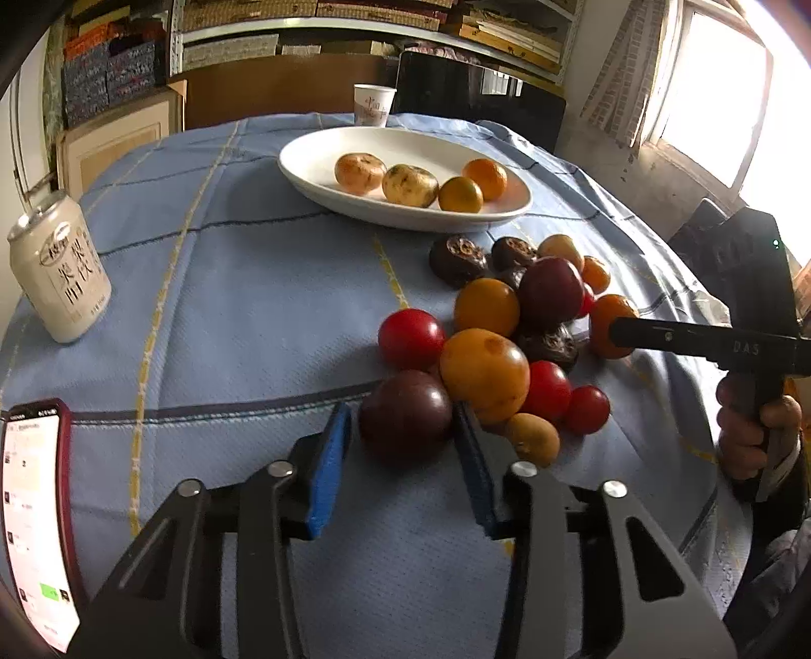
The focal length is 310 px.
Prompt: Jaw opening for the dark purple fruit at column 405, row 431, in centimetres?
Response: 3.6 centimetres

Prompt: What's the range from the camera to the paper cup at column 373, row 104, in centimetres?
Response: 40.6 centimetres

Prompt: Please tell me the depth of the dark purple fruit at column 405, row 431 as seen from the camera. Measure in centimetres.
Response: 10.6 centimetres

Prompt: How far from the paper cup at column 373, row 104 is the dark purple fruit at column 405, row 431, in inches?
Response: 20.0 inches

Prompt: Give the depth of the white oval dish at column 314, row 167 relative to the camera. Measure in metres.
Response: 0.282 metres

